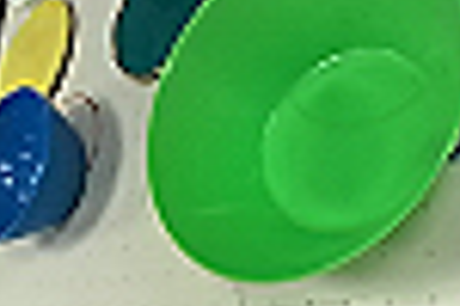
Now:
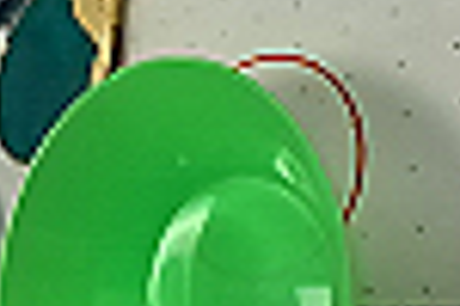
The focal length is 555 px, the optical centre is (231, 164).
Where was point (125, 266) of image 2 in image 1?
[246, 131]
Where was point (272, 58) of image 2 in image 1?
out of view
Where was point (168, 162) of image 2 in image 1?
[291, 39]
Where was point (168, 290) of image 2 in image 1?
[281, 151]
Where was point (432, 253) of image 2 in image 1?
out of view
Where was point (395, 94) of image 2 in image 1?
out of view
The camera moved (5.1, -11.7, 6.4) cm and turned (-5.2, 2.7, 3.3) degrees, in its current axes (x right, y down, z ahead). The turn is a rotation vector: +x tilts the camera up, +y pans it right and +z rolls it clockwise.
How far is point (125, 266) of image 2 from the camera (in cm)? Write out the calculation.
Same point in image 1: (246, 131)
Lens distortion: small
With the camera's turn undone = (246, 131) rotated by (5.2, -2.7, -3.3) degrees = (216, 80)
Parallax in y = 80 − 266 = -186 px
Pixels from centre = 80 − 164 = -84 px
Depth = (focal length × move down − pixels from centre × move ahead) ÷ parallax = (555 × (-11.7) − (-84) × 6.4) ÷ (-186) = (-6493.5 − (-537.6)) ÷ (-186) = -5955.9 ÷ (-186) = 32.0 cm
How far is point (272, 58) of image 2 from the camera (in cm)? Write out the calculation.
Same point in image 1: out of view, so can't triangulate
Depth by eye ≈ 29.3 cm
